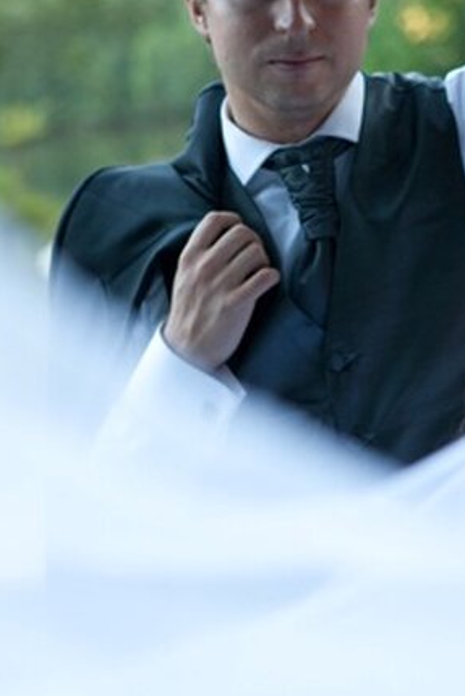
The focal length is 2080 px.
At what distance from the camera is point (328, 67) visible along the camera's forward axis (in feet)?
7.18

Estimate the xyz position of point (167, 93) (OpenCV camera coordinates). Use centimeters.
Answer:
(-37, -144, 1178)

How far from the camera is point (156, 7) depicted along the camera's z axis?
38.5 feet

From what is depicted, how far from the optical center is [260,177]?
2.30 meters

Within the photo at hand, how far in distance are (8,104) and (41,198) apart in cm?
55

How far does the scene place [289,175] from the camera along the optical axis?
7.42 feet

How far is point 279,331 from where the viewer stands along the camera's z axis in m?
2.21

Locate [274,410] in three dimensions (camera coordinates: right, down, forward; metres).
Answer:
(0.04, 0.07, 2.19)

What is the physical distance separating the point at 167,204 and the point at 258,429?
30 cm

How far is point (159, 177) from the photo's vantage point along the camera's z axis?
2341mm

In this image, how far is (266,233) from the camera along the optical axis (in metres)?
2.28

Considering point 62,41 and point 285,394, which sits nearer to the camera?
point 285,394

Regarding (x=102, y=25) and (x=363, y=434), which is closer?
(x=363, y=434)

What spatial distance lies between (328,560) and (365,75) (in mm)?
772

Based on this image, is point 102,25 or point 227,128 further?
point 102,25

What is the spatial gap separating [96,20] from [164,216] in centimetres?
946

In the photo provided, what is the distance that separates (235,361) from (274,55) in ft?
1.08

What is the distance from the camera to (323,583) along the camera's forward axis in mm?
1789

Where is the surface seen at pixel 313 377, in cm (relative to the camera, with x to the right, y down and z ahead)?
(9, 3, 218)

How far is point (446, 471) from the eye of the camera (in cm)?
176

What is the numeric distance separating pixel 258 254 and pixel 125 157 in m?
9.72
